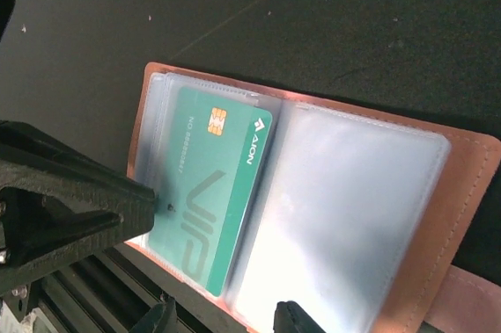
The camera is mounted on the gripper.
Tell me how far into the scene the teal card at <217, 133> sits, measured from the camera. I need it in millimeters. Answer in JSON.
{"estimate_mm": 149}
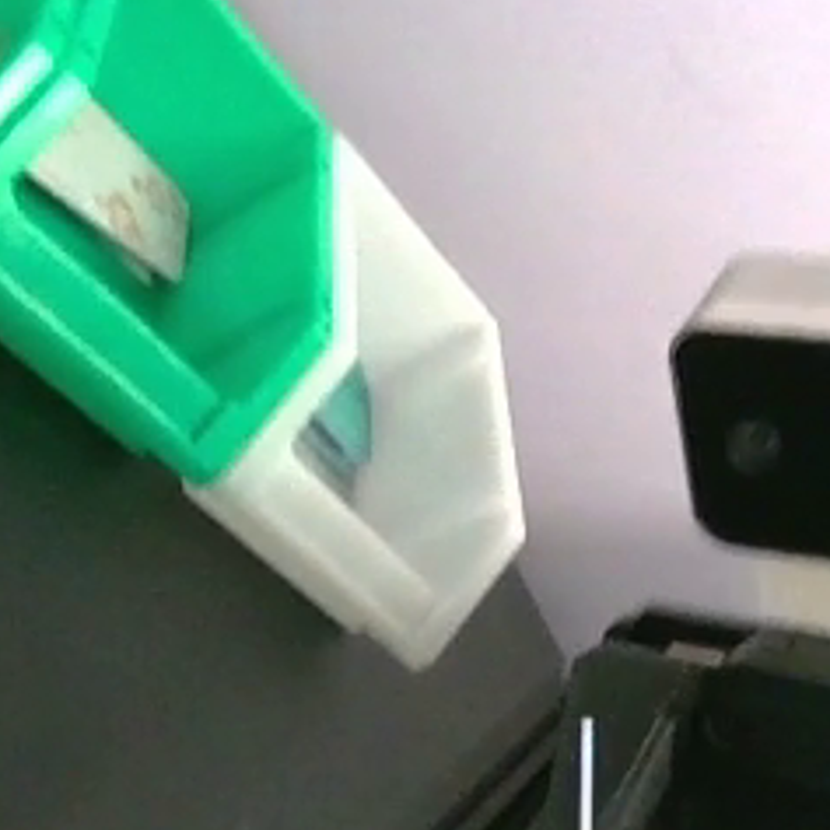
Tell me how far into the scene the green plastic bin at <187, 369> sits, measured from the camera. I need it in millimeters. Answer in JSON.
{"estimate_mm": 435}
